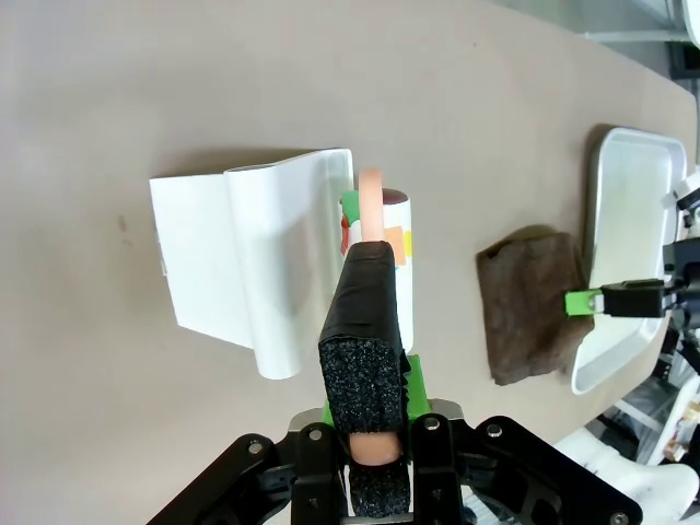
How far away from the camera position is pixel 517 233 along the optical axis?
1.216ft

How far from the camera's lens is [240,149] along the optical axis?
241 mm

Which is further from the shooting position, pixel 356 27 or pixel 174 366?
pixel 174 366

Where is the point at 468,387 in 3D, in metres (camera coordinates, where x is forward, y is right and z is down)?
(0.413, 0.122, 0.115)

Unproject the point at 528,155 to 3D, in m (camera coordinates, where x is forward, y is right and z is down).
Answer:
(0.347, 0.166, -0.124)

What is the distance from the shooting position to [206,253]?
21.1cm

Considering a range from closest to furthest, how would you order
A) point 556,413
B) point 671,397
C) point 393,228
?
point 393,228, point 556,413, point 671,397

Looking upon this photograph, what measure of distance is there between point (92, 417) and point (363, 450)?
0.856 ft

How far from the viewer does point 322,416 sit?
0.394 feet

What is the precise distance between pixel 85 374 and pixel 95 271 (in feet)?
0.265

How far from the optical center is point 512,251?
35.9cm

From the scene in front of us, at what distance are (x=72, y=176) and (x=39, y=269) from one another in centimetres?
6.7

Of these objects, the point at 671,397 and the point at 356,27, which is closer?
the point at 356,27

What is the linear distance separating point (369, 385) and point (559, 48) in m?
0.407

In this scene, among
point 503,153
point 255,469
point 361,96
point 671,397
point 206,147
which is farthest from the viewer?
point 671,397

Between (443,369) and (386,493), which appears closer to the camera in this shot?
(386,493)

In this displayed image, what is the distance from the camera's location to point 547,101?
33.7 centimetres

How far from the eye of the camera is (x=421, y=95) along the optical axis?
0.282 m

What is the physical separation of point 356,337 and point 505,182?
0.302 m

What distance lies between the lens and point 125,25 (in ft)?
0.591

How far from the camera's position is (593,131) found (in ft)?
1.249

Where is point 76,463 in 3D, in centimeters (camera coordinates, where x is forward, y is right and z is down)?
(25.2, -24.0, 15.3)

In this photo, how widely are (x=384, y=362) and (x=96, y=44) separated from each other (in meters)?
0.252
